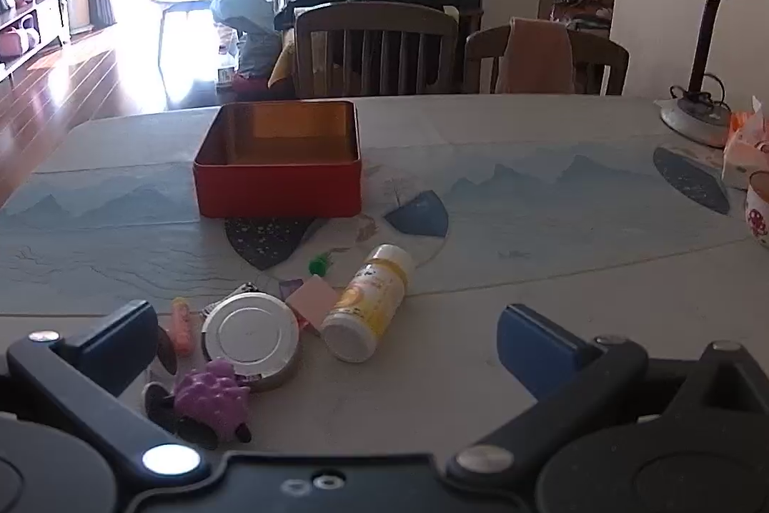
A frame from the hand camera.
Edge to edge, the yellow-and-white bottle spans 4.3 cm.
